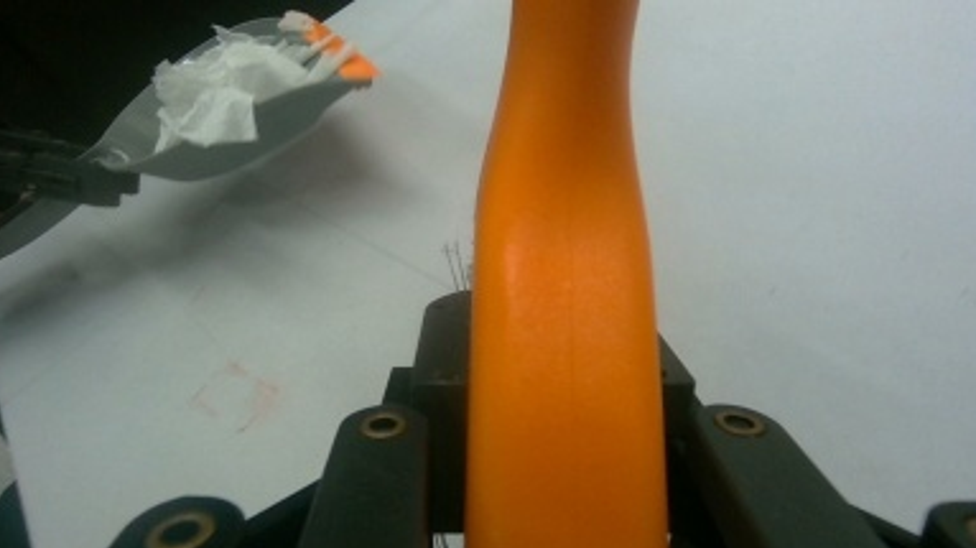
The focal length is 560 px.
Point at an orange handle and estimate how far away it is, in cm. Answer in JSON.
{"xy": [566, 488], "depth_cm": 6.6}
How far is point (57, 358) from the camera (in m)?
0.32
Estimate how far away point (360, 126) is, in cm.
39.4
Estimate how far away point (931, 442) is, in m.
0.16
